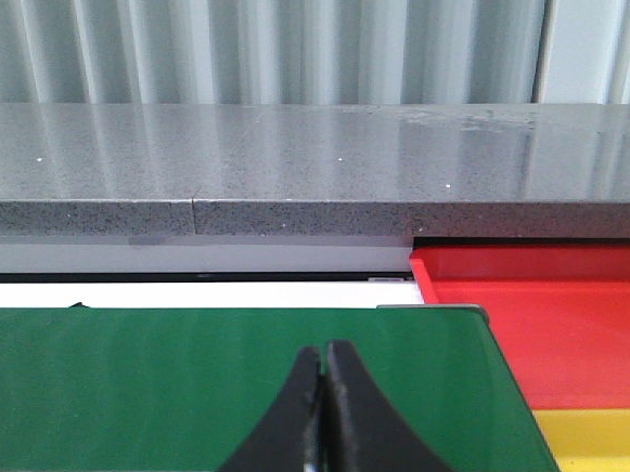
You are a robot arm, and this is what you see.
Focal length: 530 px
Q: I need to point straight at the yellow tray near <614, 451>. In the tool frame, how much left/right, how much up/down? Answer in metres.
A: The gripper should go 0.181 metres right and 0.170 metres down.
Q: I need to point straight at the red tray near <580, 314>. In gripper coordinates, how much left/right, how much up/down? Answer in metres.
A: In the tool frame, pointing the fingers straight at the red tray near <580, 314> calls for a shift of 0.237 metres right and 0.165 metres down.
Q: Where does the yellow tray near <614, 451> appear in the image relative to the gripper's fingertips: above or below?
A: The yellow tray near <614, 451> appears below the gripper's fingertips in the image.
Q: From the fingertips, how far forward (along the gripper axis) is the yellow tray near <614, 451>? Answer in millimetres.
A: Looks like 165 millimetres.
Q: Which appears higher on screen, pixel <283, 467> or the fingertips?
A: The fingertips are higher in the image.
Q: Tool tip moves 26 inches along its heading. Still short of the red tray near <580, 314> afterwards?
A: no
